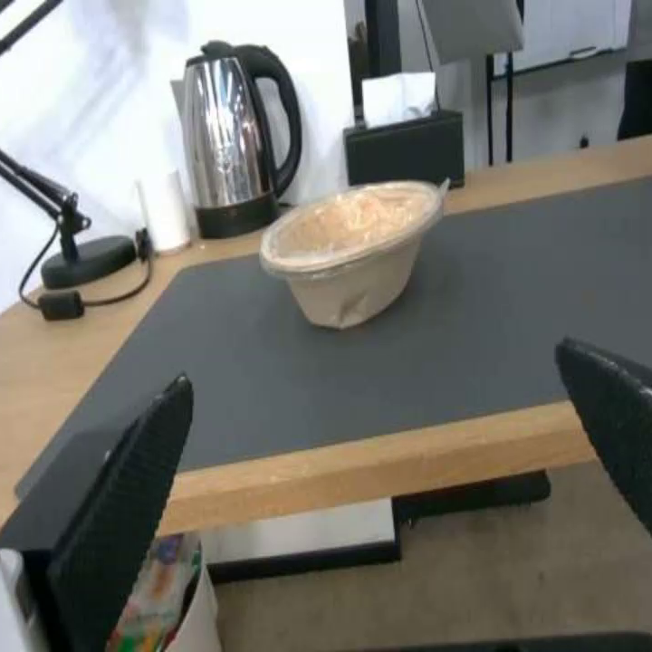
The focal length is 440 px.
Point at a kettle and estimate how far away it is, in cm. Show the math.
Position in the image: (236, 179)
Edge pixels: (183, 144), (300, 129)
Size in the image = sqrt((300 - 183)^2 + (144 - 129)^2) = 118 px
Actual size: about 19.9 cm
Distance = focal length * actual size / size in the image = 440 * 19.9 / 118 = 74.2 cm
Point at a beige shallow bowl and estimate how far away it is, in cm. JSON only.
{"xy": [333, 265], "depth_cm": 31.9}
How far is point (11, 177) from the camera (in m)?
0.66
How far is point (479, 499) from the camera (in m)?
1.33
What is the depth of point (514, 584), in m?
1.11
